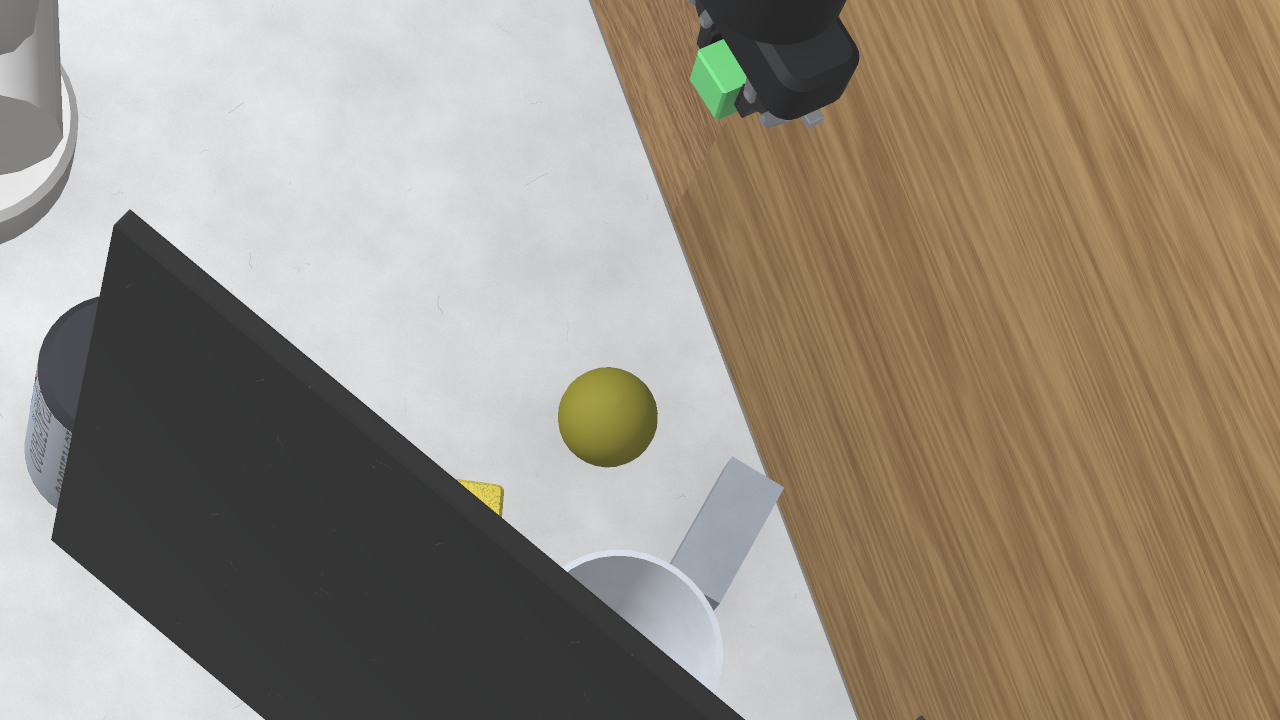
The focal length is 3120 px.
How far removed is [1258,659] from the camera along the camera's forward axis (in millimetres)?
1857

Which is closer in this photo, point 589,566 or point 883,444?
point 589,566

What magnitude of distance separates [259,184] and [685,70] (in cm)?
114.5

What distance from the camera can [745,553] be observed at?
4.998 ft

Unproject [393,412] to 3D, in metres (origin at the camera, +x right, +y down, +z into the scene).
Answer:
(-0.121, 0.026, 1.526)

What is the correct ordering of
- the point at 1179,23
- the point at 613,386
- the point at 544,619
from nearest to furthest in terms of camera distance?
1. the point at 544,619
2. the point at 613,386
3. the point at 1179,23

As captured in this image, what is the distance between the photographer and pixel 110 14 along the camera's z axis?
157.0 cm

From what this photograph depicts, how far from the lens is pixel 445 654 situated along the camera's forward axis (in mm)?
1109

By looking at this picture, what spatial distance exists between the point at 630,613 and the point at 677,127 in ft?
4.033

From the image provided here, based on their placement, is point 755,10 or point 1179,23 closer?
point 755,10

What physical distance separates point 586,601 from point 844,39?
509 millimetres

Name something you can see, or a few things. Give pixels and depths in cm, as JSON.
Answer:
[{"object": "block", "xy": [726, 529], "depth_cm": 152.6}]

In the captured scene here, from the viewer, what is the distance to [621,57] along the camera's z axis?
2.655 m

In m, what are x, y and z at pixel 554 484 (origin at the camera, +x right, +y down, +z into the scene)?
(-0.042, 0.061, 1.531)

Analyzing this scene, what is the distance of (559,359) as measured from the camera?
5.109 feet

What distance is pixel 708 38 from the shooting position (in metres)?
1.530

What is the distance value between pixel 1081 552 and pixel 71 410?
865 mm

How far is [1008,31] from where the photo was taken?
6.454ft
